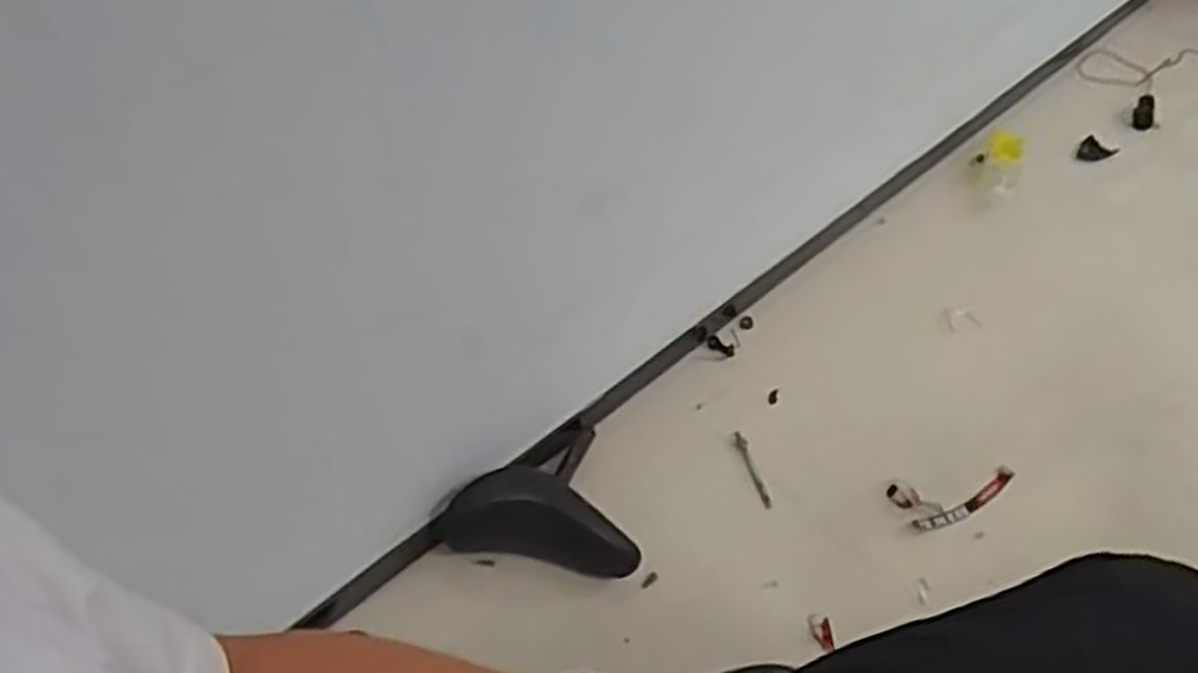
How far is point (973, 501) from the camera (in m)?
1.197
